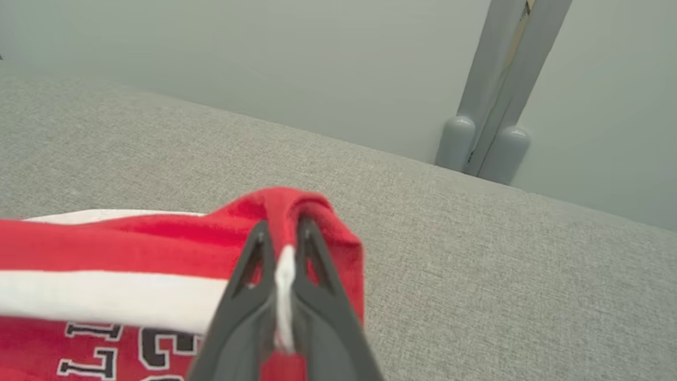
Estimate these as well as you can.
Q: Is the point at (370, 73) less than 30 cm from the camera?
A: No
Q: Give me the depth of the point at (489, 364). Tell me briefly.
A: 22.6 cm or so.
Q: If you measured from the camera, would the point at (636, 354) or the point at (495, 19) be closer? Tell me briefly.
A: The point at (636, 354) is closer.
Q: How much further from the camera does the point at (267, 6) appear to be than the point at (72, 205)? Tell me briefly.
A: 30.9 cm.
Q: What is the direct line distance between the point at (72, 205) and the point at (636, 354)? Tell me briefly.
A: About 34.1 cm apart.
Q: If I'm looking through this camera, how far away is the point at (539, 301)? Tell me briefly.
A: Approximately 26.0 cm.
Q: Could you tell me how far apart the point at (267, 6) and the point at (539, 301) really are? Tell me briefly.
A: roughly 49.3 cm
